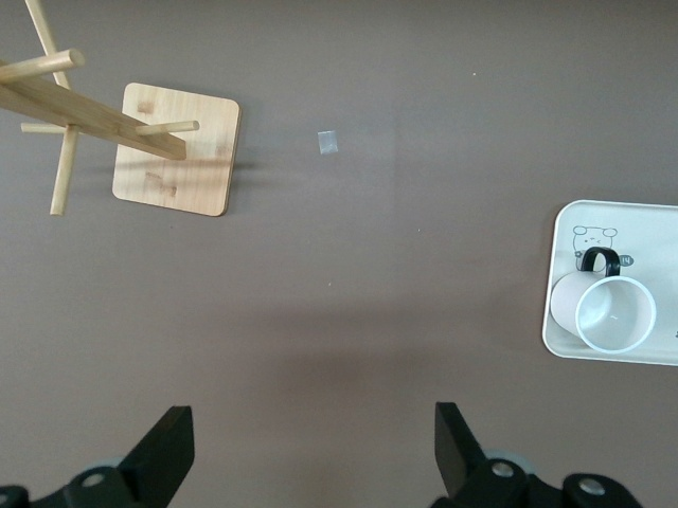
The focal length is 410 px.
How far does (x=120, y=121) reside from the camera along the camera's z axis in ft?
1.324

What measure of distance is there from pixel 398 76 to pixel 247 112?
0.211m

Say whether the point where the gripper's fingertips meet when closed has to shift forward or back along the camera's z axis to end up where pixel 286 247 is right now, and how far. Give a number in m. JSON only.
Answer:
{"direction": "forward", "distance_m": 0.413}

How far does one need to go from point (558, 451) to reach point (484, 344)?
195 mm

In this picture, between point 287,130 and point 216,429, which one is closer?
point 287,130

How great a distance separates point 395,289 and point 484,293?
0.409 ft

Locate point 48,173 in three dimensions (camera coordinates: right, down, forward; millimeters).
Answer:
(-419, -122, 580)

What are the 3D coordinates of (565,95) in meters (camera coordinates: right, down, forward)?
(0.298, -0.218, 0.545)

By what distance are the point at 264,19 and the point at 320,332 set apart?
1.432ft

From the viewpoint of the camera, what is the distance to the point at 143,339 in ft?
1.960

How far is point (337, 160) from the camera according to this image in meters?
0.564

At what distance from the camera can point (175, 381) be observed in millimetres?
602

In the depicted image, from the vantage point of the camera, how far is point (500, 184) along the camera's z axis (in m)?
0.559

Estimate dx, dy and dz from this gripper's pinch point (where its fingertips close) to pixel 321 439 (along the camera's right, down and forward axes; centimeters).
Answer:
(-2.0, 20.5, 43.8)

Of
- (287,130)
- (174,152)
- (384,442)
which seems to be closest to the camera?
(174,152)

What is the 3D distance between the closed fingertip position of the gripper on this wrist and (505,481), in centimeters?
8.3

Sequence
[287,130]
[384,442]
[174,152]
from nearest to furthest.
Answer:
[174,152] → [287,130] → [384,442]

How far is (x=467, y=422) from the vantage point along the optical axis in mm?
591

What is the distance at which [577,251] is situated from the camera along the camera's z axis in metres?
0.564

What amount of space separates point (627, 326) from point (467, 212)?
25.0cm

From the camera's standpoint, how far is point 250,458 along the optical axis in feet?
1.998

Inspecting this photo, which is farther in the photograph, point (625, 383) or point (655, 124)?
point (625, 383)

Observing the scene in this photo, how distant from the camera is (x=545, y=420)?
588 mm

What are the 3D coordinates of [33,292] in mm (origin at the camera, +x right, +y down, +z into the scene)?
(-454, 50, 597)

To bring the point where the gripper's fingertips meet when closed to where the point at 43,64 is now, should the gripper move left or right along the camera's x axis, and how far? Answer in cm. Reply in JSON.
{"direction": "left", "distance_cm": 16.9}

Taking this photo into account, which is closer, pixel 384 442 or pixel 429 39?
pixel 429 39

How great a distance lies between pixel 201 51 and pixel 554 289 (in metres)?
0.585
